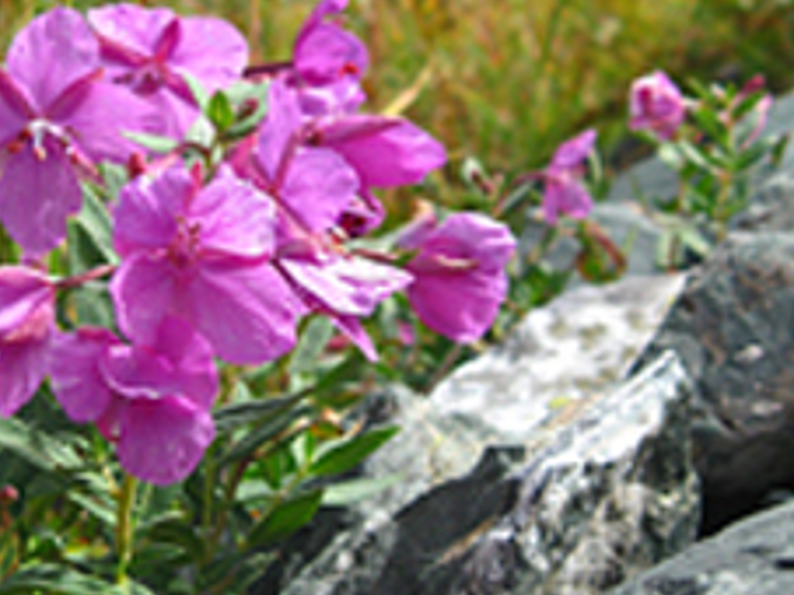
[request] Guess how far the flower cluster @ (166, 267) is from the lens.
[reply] 34.2 centimeters
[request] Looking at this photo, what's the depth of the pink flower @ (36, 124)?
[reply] 36.7 centimeters
